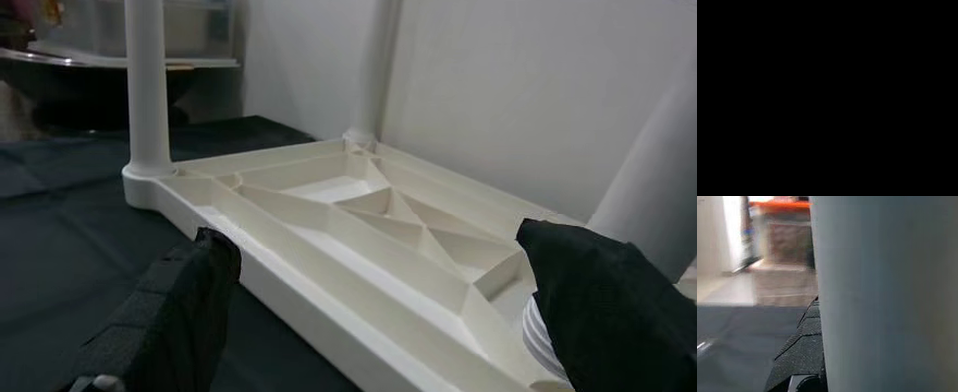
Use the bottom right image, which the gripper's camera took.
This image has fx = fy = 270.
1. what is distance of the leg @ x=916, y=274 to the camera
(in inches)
1.7in
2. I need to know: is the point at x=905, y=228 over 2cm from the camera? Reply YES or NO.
YES
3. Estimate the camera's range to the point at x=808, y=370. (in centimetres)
6.3cm
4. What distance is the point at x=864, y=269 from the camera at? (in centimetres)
4.6cm
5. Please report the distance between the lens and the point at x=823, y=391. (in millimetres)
62mm
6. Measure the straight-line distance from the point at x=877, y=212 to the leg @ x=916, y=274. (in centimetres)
1.2cm
